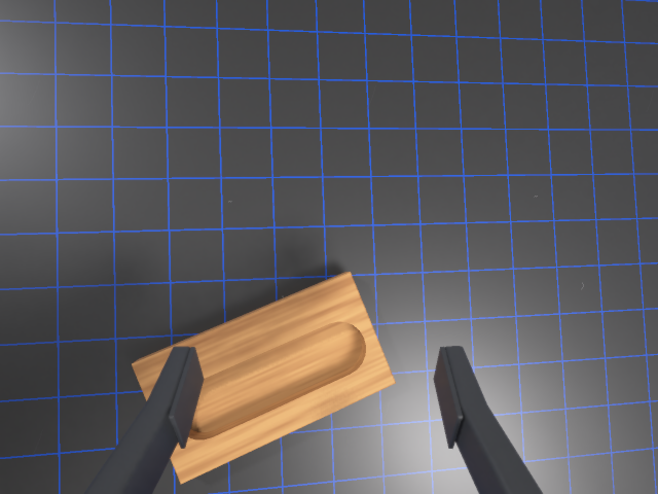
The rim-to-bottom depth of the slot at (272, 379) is 0.9 centimetres.
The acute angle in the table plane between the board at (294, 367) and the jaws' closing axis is 22 degrees.
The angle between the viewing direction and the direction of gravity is 8 degrees.
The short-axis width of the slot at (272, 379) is 2.4 centimetres.
